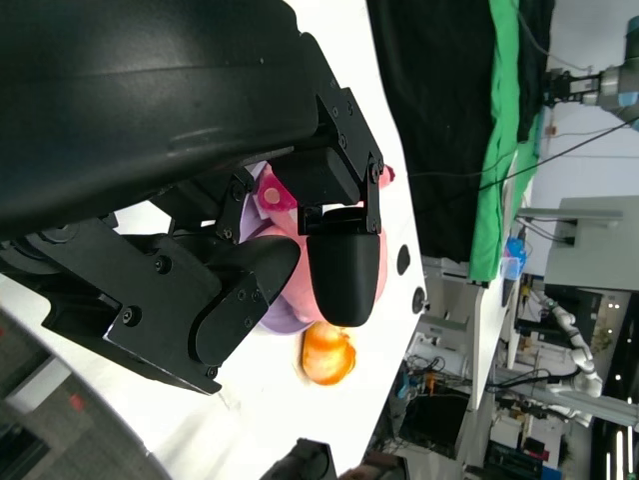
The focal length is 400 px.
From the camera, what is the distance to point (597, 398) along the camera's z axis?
7.078 feet

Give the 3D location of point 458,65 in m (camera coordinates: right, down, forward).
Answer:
(0.277, -0.362, 0.816)

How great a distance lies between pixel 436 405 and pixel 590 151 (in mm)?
1893

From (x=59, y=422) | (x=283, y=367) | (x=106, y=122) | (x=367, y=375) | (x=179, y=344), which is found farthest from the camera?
(x=59, y=422)

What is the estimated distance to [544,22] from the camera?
1.08m

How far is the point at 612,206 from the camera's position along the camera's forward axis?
149.3cm

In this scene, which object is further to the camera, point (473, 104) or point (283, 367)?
point (473, 104)

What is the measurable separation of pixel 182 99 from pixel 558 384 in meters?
2.69

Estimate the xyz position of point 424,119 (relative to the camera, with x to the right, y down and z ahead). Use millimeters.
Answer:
(226, -272, 893)

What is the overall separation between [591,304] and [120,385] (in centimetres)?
278.6

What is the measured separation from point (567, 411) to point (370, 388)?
93.96 inches

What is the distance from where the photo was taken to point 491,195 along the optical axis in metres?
0.96

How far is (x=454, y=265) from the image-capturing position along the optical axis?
1.14 m

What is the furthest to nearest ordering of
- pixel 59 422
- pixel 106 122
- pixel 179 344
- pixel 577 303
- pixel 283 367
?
pixel 577 303, pixel 59 422, pixel 283 367, pixel 179 344, pixel 106 122

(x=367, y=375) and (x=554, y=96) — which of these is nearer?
(x=367, y=375)

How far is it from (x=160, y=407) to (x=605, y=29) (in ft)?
6.51

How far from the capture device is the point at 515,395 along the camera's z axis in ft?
8.05

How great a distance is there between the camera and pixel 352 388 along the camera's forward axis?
62.1cm

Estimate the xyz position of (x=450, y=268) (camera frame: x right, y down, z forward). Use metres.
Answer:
(0.367, 0.083, 1.155)

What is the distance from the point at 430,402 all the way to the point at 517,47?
250.5 cm

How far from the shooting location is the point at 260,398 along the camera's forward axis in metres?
0.42

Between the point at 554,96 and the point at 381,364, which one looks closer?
the point at 381,364

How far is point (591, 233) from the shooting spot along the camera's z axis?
4.728 feet
